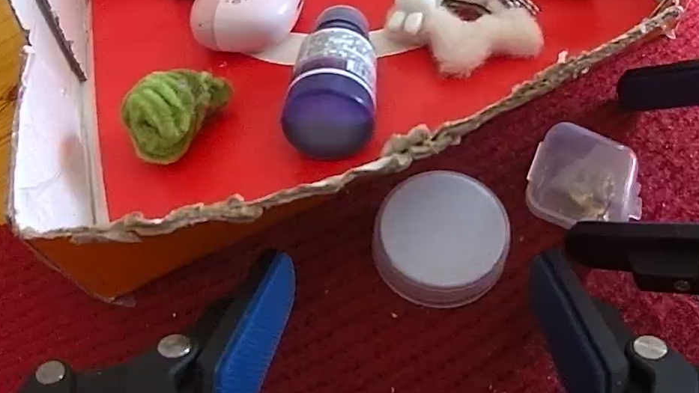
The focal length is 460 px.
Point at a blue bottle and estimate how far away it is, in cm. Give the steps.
Pixel: (330, 81)
Edge pixels: (292, 73), (377, 93)
Size in the image = sqrt((377 - 292)**2 + (93 - 73)**2) = 87 px
Physical size ~ 2.4 cm
Depth = focal length * physical size / size in the image = 460 * 2.4 / 87 = 12.7 cm
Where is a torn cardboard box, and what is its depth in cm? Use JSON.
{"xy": [334, 179], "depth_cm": 9.3}
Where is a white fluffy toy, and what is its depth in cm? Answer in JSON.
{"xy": [473, 22], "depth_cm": 16.6}
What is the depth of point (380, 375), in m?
0.106
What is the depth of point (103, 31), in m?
0.184
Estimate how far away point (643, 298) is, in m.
0.120
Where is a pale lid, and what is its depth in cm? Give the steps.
Pixel: (440, 239)
Edge pixels: (424, 306), (457, 173)
Size in the image = sqrt((457 - 424)**2 + (306 - 173)**2) = 137 px
Physical size ~ 3.9 cm
Depth = focal length * physical size / size in the image = 460 * 3.9 / 137 = 13.1 cm
